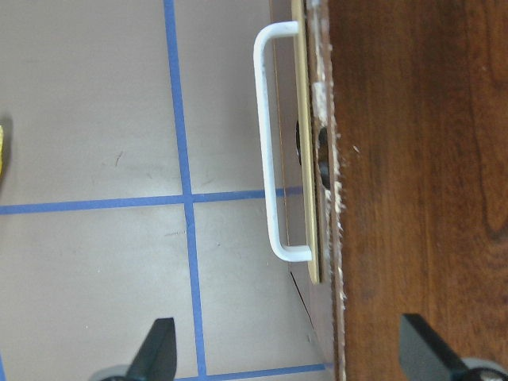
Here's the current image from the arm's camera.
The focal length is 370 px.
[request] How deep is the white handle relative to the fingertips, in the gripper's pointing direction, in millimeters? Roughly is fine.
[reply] approx. 97 mm
